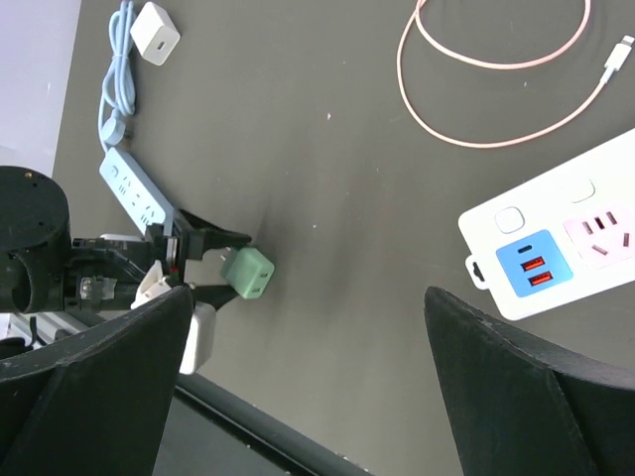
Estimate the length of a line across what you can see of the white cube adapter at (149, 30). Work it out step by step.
Actual span ~ 6.4 cm
Edges: (135, 21), (173, 47)
Span in the image = sqrt((173 - 135)**2 + (47 - 21)**2) = 46 px
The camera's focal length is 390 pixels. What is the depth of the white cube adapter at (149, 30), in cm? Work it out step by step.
Depth = focal length * actual span / span in the image = 390 * 6.4 / 46 = 54.3 cm
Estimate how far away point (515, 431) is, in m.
0.08
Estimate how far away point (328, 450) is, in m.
0.35
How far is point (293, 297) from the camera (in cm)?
38.0
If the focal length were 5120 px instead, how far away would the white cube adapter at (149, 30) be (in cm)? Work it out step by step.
Depth = focal length * actual span / span in the image = 5120 * 6.4 / 46 = 712.3 cm
